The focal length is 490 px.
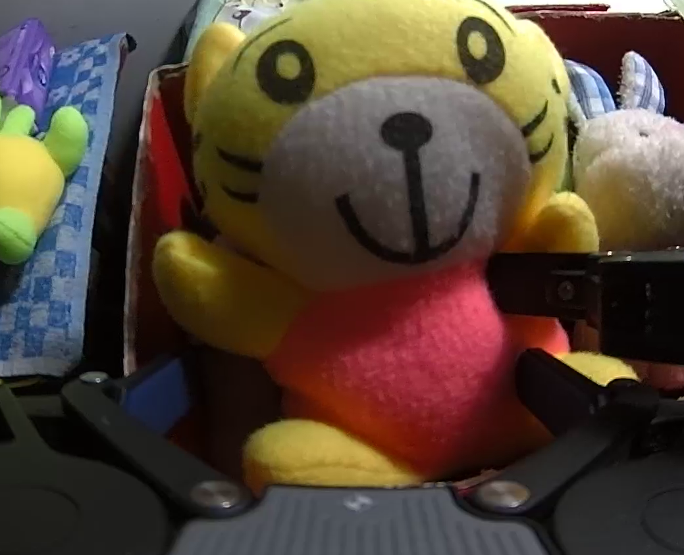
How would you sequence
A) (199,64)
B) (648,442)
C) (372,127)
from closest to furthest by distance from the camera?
1. (648,442)
2. (372,127)
3. (199,64)

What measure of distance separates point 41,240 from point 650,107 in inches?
16.11

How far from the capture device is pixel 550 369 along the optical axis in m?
0.112

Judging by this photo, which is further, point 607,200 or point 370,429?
point 607,200

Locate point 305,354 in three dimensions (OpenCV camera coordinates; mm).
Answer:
(-10, 21, 131)

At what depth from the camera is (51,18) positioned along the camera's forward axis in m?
0.506

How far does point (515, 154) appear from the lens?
0.397ft

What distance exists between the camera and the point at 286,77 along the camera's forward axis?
11.3 cm

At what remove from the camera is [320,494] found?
0.208ft

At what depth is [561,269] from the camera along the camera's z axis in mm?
110

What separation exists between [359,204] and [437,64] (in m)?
0.041

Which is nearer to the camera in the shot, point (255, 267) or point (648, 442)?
point (648, 442)

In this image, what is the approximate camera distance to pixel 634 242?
15.7 cm

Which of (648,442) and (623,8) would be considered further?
(623,8)

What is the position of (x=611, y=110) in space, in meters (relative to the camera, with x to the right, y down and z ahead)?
(0.127, -0.076, 0.196)

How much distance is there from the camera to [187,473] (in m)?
0.067

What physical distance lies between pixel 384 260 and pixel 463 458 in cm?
6.0

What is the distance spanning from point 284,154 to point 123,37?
1.615 feet

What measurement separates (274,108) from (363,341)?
0.207ft

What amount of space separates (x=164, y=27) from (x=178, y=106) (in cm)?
46.4

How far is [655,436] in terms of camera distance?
0.079 m

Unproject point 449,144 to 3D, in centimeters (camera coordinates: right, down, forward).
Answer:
(2.6, -3.2, 11.4)

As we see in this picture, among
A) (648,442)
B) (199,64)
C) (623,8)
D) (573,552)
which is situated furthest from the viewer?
(623,8)
